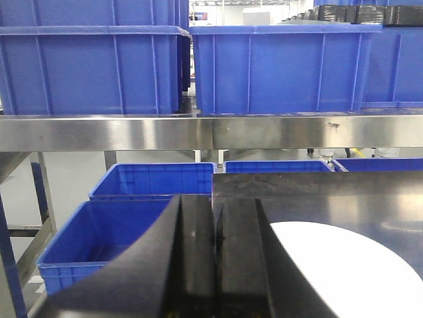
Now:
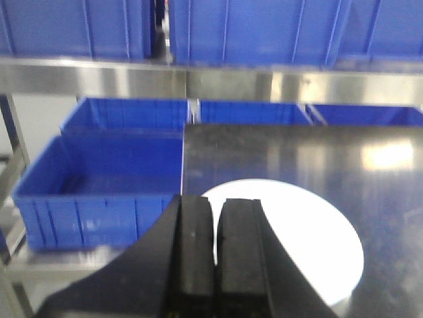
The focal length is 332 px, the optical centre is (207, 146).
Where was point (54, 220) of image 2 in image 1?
hidden
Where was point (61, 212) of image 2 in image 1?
hidden
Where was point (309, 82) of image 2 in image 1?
[337, 125]
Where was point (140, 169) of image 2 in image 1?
hidden
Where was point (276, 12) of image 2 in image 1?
[296, 64]
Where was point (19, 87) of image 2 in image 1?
[53, 143]
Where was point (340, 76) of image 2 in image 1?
[369, 117]
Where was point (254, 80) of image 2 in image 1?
[280, 125]
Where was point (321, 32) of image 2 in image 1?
[344, 80]
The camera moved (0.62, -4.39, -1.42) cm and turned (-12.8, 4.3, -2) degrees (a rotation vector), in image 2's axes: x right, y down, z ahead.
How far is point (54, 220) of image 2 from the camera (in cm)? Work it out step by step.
Match in image 1: hidden, so can't triangulate
Depth by eye ≈ 83.8 cm
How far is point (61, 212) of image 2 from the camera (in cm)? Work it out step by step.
Match in image 1: hidden, so can't triangulate
Depth by eye ≈ 82.4 cm
